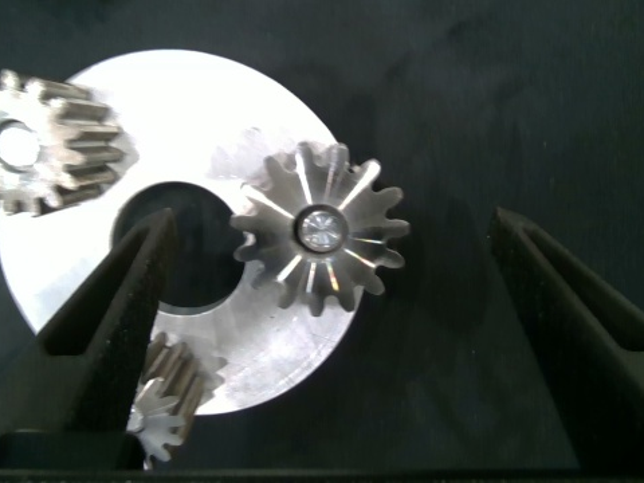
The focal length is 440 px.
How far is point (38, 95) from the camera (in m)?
0.123
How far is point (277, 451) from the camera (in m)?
0.184
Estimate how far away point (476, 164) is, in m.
0.152
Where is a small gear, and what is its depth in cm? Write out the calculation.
Position in the image: (36, 152)
Edge pixels: (16, 213), (45, 81)
Size in the image = √((45 − 16)² + (213 − 81)²) = 135 px
True size ≈ 4.0 cm
Distance from the camera = focal length × true size / size in the image = 440 × 4.0 / 135 = 13.0 cm
